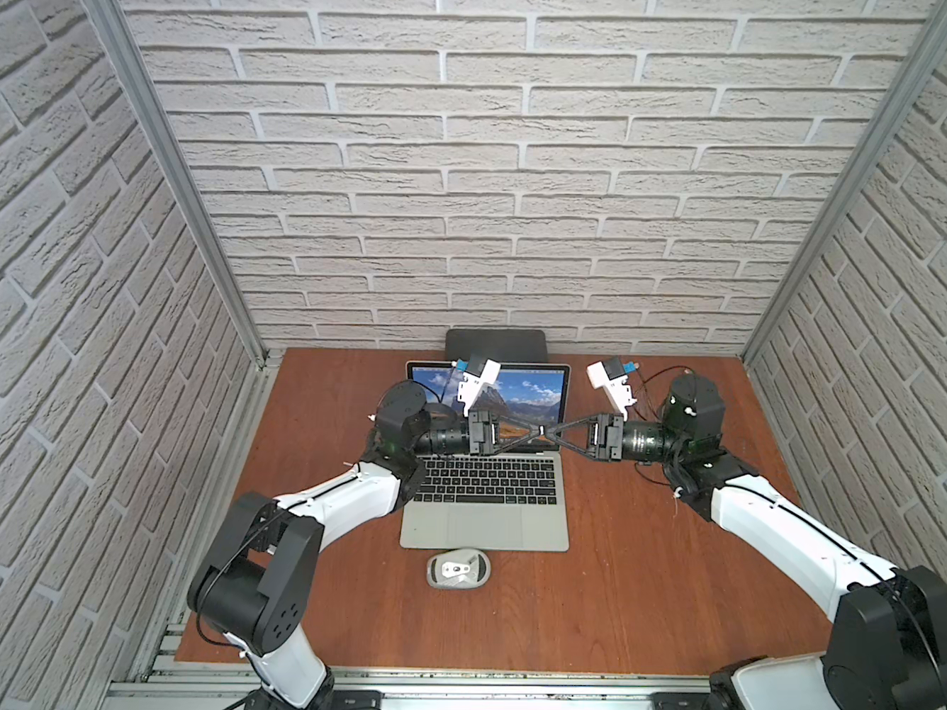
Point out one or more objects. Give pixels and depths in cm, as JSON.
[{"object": "grey wireless mouse", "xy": [464, 567], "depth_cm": 86.3}]
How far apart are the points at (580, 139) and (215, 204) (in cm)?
68.4
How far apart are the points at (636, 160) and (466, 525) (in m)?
0.722
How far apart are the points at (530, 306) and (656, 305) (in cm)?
28.6
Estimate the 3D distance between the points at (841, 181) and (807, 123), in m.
0.135
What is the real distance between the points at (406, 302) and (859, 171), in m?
0.883
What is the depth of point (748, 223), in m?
1.000
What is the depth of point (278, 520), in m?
0.511
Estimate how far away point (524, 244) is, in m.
1.042
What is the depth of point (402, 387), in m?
0.675
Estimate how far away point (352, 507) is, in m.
0.577
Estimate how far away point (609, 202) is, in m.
0.972
